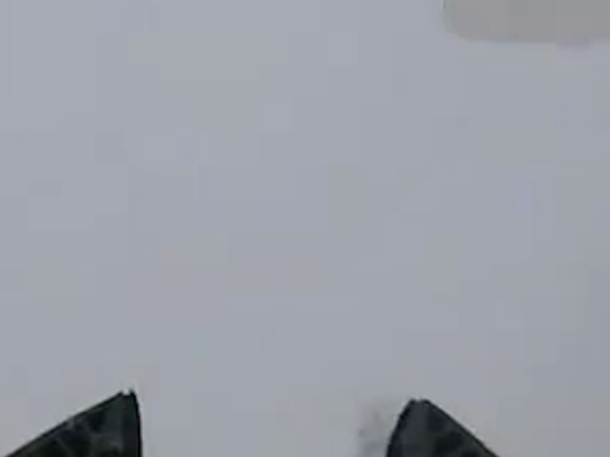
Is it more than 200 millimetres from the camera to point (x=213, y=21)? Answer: Yes
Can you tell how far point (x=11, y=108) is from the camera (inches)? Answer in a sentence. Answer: Along the camera's viewing axis, point (x=11, y=108) is 13.4 inches out.
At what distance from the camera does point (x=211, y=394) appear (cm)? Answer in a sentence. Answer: Seen from the camera, point (x=211, y=394) lies at a depth of 35.7 centimetres.
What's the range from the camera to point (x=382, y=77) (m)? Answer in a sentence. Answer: From where the picture was taken, point (x=382, y=77) is about 0.320 metres away.
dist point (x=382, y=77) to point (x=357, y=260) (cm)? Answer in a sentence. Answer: The estimated distance from point (x=357, y=260) to point (x=382, y=77) is 6.5 centimetres.
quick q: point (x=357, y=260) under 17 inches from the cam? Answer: Yes
